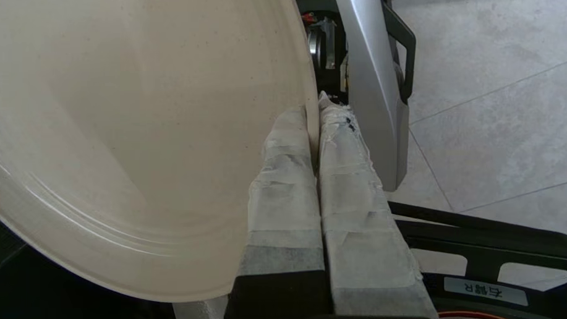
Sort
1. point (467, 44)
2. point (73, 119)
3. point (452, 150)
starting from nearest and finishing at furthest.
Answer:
point (73, 119) < point (467, 44) < point (452, 150)

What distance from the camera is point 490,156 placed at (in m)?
1.107

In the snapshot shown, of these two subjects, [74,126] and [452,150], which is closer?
[74,126]

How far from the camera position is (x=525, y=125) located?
1030 mm

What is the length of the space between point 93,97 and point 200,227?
0.081 m

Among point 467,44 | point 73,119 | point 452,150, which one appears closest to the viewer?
point 73,119

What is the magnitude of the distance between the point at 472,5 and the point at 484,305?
0.910m

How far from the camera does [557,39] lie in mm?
901

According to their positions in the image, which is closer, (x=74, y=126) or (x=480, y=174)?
(x=74, y=126)

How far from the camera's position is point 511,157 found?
42.90 inches

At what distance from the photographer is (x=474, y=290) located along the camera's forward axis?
20.6cm

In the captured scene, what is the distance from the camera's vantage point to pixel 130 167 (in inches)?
7.86

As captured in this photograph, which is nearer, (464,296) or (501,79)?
(464,296)

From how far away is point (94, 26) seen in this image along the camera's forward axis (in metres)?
0.170

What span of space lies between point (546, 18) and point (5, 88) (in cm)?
105.4

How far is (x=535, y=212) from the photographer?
3.791ft

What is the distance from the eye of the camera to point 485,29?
3.074 feet

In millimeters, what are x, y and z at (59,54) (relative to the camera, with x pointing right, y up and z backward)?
(-105, 49, -181)

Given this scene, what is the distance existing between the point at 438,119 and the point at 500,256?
3.148 feet

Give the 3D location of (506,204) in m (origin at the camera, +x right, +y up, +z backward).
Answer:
(0.655, -0.130, -1.170)

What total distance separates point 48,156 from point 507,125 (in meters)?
1.107

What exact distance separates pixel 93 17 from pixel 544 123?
1.133 m

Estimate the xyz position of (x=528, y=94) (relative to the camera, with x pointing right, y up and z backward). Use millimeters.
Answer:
(616, 165, -986)
